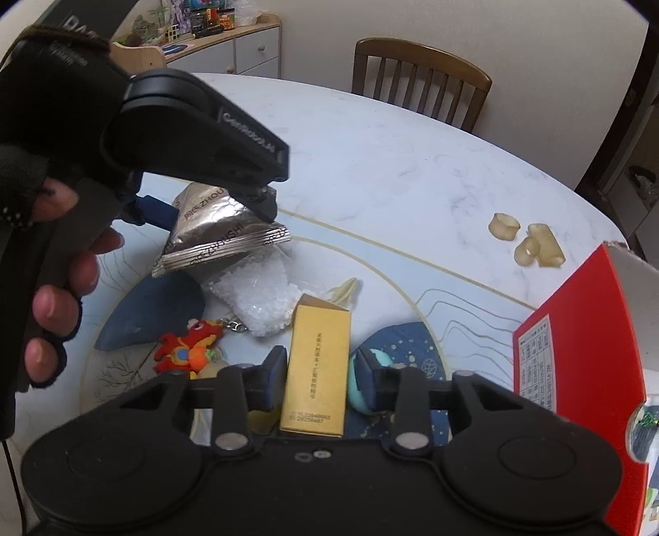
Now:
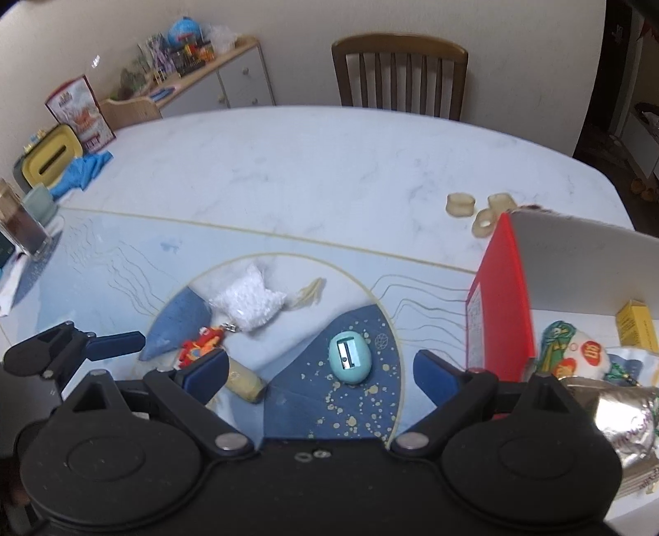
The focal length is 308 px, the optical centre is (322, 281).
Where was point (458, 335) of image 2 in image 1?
[507, 370]
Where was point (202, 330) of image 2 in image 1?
[192, 323]
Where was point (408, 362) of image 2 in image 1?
hidden
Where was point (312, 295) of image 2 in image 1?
[345, 299]
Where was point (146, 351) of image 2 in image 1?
[105, 337]
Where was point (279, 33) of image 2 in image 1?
[305, 18]
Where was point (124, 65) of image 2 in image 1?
[140, 12]
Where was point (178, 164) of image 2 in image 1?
hidden
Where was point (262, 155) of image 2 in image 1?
[283, 126]
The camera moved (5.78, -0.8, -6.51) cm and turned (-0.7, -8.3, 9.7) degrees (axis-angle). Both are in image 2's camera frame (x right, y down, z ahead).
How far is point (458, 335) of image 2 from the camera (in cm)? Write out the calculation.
In image 1: (507, 370)
Lens distortion: too large to triangulate
Depth: about 23.3 cm
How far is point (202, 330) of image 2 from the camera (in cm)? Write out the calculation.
In image 1: (192, 323)
Lens distortion: too large to triangulate
Depth: about 26.2 cm
